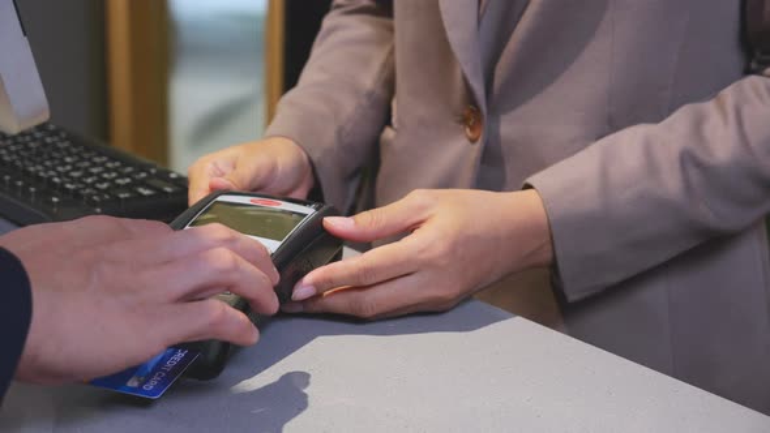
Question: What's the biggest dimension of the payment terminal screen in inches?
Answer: 2.6 inches.

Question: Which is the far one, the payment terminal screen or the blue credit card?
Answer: The payment terminal screen.

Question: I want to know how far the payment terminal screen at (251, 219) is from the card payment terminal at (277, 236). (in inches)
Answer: 1.3 inches.

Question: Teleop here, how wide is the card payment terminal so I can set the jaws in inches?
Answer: 3.5 inches.

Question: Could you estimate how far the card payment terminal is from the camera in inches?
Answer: 34.4 inches.

